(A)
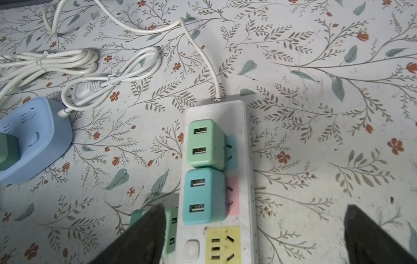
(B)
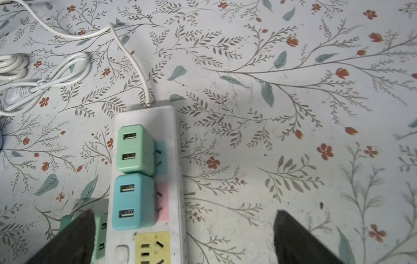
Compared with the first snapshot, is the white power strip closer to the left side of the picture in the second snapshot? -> Yes
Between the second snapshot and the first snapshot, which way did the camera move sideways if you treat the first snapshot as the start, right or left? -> Right
